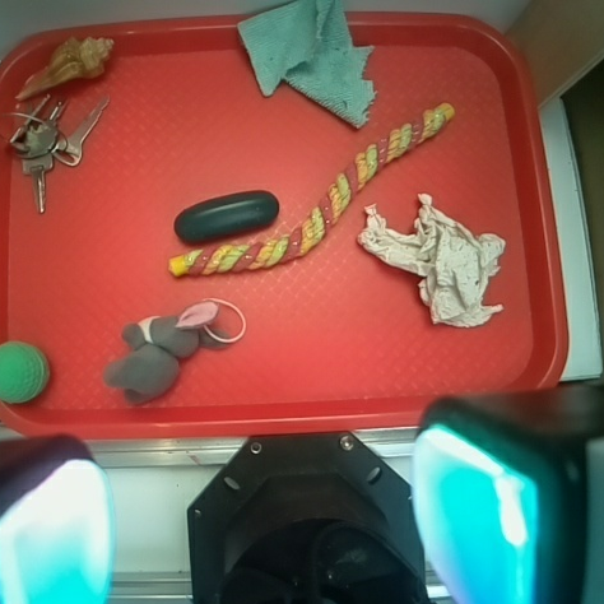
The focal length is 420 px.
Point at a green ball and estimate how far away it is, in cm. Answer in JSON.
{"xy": [14, 370], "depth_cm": 25.9}
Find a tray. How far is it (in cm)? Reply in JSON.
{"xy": [263, 402], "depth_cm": 28.9}
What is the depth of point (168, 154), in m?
0.304
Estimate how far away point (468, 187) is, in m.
0.301
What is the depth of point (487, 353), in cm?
29.2
